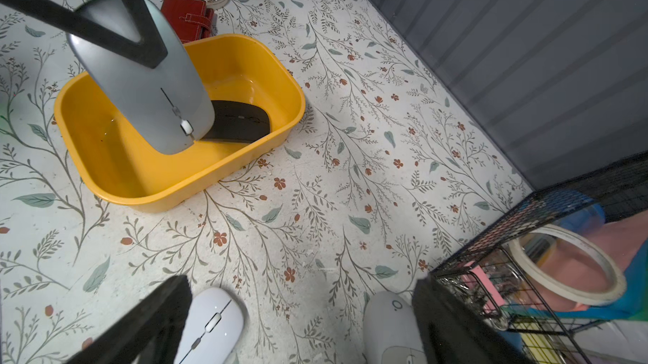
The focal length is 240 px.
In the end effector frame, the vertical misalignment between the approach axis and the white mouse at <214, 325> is 0.139 m down.
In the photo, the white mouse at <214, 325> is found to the left of the gripper.
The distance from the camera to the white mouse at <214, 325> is 0.217 m.
